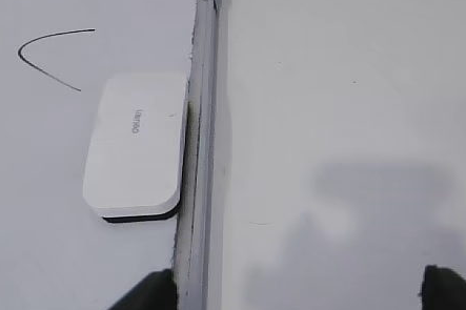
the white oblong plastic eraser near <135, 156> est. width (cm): 6.4
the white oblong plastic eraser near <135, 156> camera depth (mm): 351
